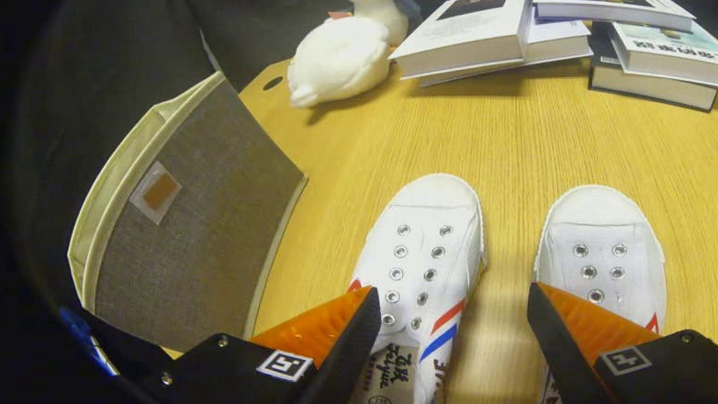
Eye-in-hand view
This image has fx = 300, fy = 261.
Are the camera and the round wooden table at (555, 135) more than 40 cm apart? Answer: no
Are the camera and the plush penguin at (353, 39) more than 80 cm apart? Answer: no
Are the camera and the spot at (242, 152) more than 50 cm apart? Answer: no
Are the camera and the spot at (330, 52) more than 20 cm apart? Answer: yes
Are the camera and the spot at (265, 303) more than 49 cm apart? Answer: no
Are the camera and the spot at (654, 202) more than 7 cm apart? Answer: yes
